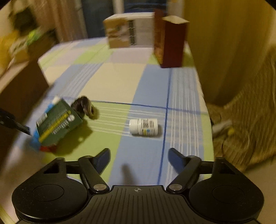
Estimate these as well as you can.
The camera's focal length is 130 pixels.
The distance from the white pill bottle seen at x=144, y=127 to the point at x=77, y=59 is 390 mm.
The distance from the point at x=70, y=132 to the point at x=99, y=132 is 63 mm.
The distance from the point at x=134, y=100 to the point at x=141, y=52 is 224 mm.
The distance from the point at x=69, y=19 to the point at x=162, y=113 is 1558 mm.
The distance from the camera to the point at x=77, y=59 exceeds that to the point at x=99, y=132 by 184 mm.
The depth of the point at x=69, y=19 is 971 mm.
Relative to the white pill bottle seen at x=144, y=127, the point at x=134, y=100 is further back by 64 mm.
